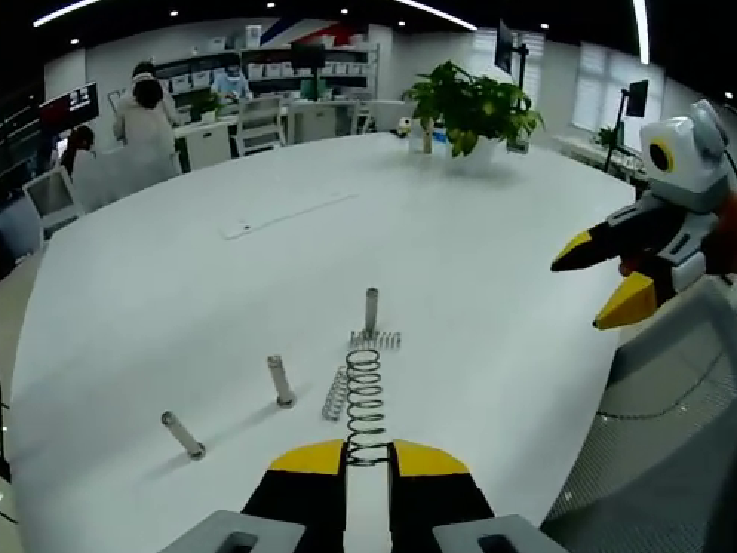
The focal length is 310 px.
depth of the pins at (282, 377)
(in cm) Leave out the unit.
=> 23.2
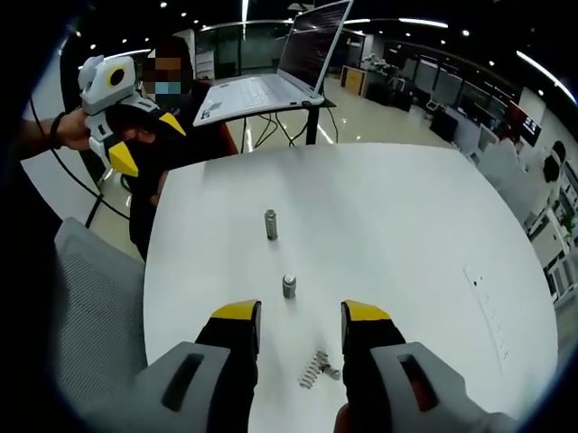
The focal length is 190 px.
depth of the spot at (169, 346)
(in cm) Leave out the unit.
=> 17.4
